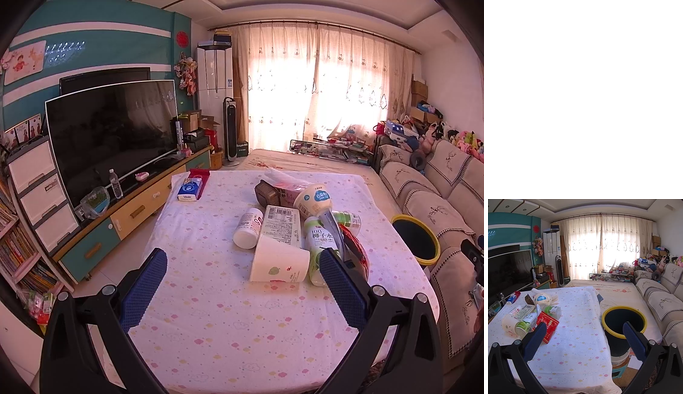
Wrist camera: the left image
Can you tell how far the spot at pixel (173, 53) is from the camera? [feet] Round it.
Roughly 6 feet from the viewpoint.
What's the distance to the spot at pixel (147, 102) from the camera position? [feet] Round it.
Its depth is about 5 feet.
How far off is the spot at pixel (386, 110) from whoever took this picture? [feet] Round it.
The depth is 6 feet.
Can you measure the spot at pixel (223, 116) to the table near (212, 333)? [feet] Round it.
The distance is about 8 feet.
Which one is deeper in the image, the table near (212, 333) or the spot at pixel (299, 349)?
That's the table near (212, 333).
Give me the depth of the spot at pixel (305, 80). [feet] Round it.
Maybe 7 feet.
Checking: how far is the spot at pixel (299, 349) from the spot at pixel (305, 80)? [feet] Round it.
Somewhere around 10 feet.
